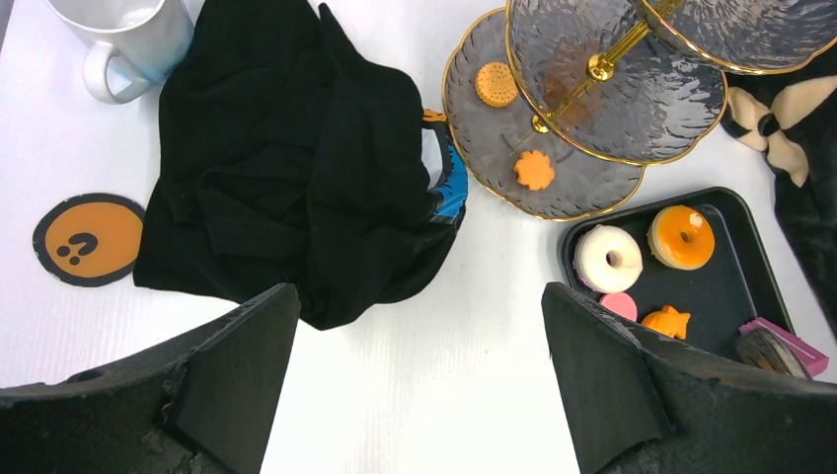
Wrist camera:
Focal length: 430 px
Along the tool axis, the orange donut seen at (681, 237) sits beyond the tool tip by 8.0 inches.
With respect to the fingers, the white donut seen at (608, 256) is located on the right.
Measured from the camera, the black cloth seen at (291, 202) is 14.0 inches away.
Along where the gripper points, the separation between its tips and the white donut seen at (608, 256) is 7.3 inches.
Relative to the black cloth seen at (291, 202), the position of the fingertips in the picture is lower.
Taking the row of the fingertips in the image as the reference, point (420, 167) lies above it.
